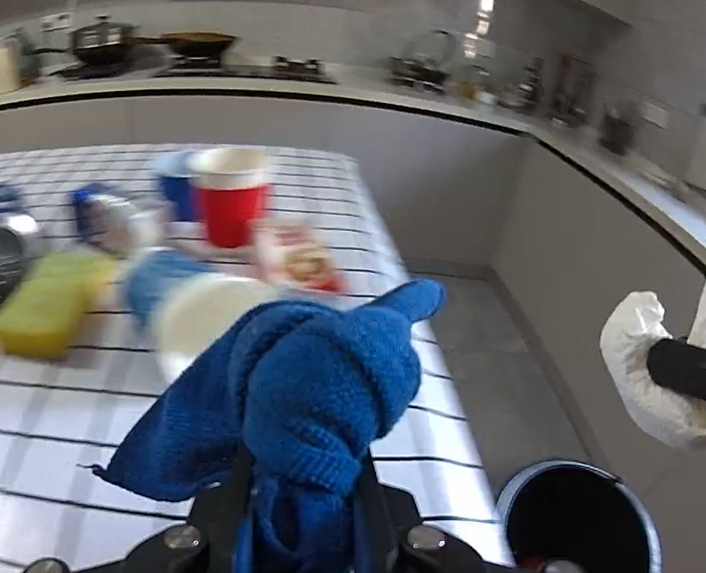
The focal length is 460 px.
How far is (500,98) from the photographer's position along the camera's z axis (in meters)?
2.070

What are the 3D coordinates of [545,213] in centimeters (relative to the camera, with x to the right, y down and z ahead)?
(78.5, -31.1, 173.3)

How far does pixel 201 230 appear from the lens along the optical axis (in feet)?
1.348

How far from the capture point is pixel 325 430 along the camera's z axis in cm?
9.1

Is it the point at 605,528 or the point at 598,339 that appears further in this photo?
the point at 598,339

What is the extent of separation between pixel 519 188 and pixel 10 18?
265.6 cm

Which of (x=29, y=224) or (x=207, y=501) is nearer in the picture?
(x=207, y=501)

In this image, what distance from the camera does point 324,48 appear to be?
6.576 feet

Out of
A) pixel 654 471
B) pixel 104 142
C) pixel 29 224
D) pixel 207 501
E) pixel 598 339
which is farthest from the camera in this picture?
pixel 104 142

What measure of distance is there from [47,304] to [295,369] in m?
0.249

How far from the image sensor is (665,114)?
159.5 centimetres

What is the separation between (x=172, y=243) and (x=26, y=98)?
1687 mm

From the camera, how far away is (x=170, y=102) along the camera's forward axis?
1538 mm

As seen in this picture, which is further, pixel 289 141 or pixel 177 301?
pixel 289 141

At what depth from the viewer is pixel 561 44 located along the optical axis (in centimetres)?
208.0

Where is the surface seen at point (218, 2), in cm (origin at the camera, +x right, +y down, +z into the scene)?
(-58.5, -136.5, 179.2)

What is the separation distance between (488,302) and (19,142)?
2.202m

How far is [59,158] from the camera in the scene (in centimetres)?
55.6

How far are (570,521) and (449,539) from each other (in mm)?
603

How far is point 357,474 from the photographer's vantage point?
0.094 m

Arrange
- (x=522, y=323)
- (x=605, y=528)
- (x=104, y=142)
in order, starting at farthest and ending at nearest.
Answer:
1. (x=522, y=323)
2. (x=104, y=142)
3. (x=605, y=528)

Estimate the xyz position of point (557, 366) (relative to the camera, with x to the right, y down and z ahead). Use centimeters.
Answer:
(79.0, 28.7, 161.1)

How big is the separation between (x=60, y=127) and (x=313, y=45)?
3.989 ft
